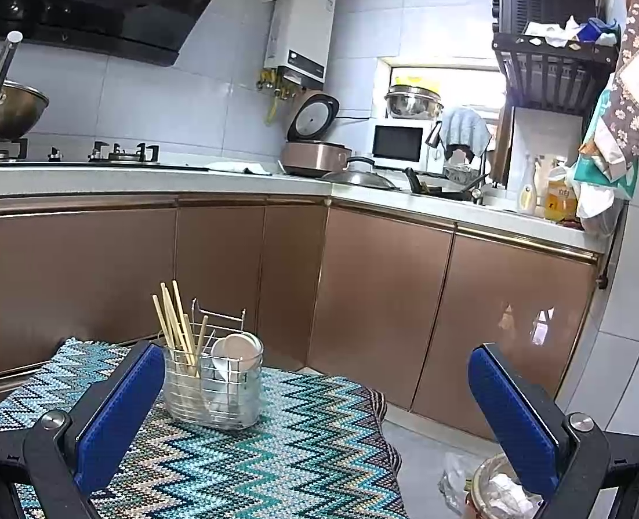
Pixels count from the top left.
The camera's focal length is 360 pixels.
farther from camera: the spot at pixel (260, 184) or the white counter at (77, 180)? spot at pixel (260, 184)
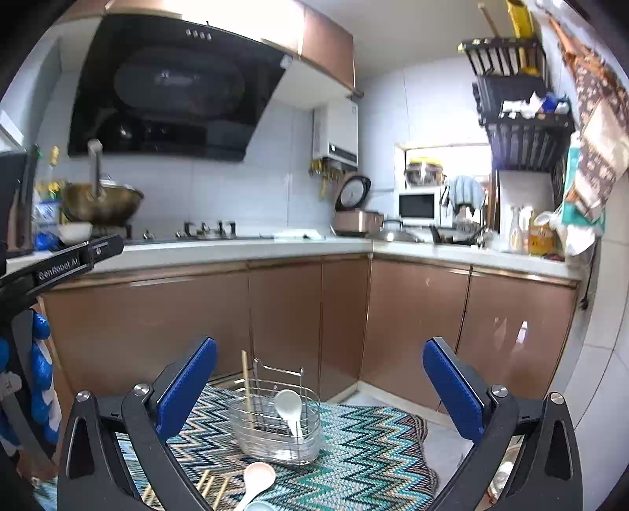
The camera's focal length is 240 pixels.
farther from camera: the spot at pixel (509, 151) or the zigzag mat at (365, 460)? spot at pixel (509, 151)
